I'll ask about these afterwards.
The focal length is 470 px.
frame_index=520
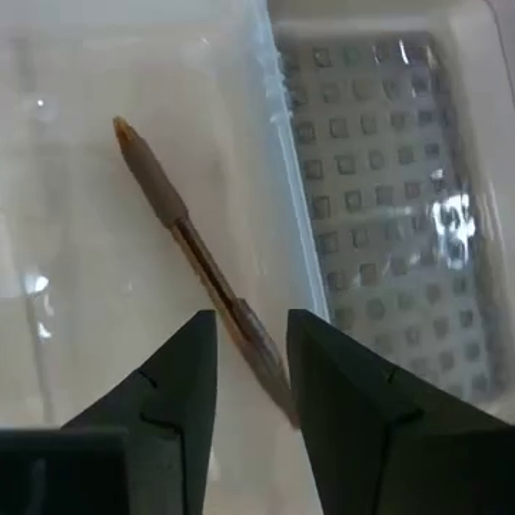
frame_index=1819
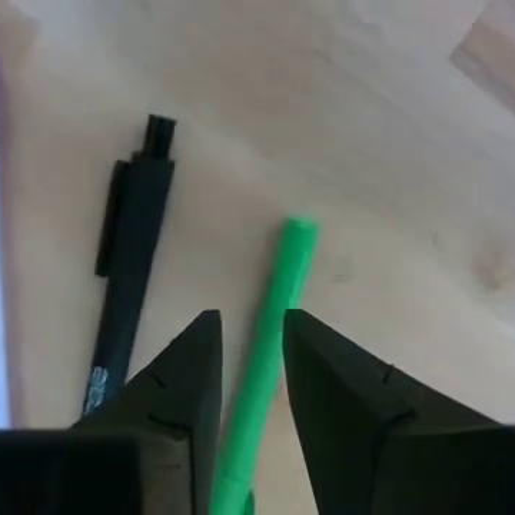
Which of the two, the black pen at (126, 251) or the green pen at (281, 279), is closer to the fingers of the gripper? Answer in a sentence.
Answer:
From the fingertips, the nearer of the black pen at (126, 251) and the green pen at (281, 279) is the green pen.
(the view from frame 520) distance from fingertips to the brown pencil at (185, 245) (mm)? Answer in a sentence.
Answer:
The Euclidean distance from the gripper fingertips to the brown pencil at (185, 245) is 92 mm.
